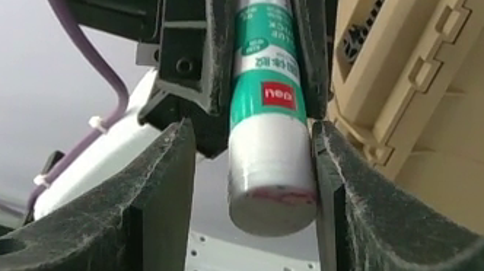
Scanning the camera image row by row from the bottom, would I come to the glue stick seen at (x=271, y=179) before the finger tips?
yes
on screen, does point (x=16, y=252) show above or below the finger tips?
below
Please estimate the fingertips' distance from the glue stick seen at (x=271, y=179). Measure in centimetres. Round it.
3
